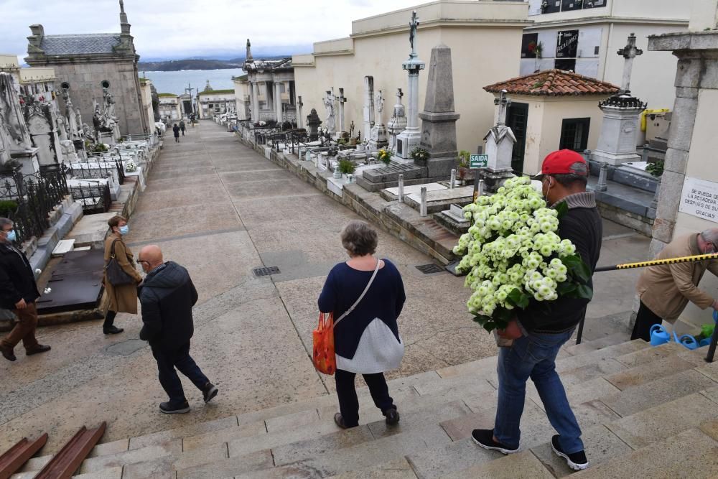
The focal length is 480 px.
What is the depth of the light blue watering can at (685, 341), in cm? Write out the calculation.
Opposite edges: (673, 339), (698, 343)
Real size ≈ 24.6 cm
Size in the image = √((698 − 673)² + (343 − 339)²) = 25 px
Distance from the camera = focal length × real size ÷ size in the image = 480 × 24.6 ÷ 25 = 472.3 cm
